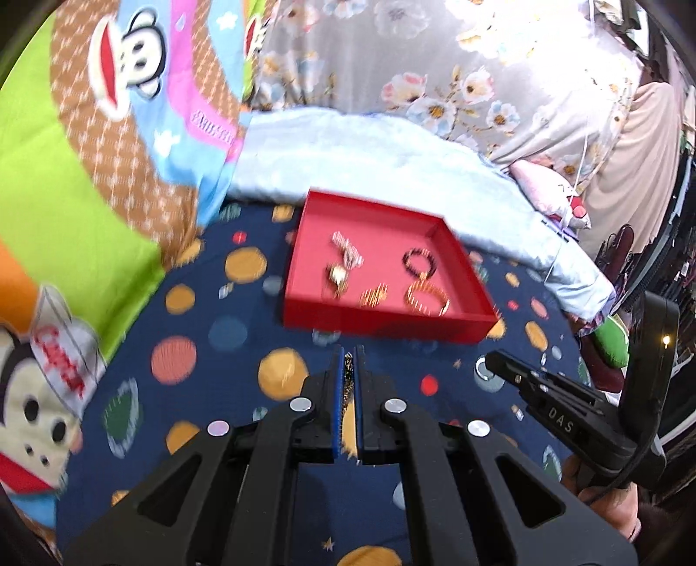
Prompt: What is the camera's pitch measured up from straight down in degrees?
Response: 49°

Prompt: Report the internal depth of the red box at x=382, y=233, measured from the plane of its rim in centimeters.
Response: 4.7 centimeters

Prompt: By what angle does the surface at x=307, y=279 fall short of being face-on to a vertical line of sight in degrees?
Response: 1°

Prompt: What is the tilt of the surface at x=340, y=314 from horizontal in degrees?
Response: 90°

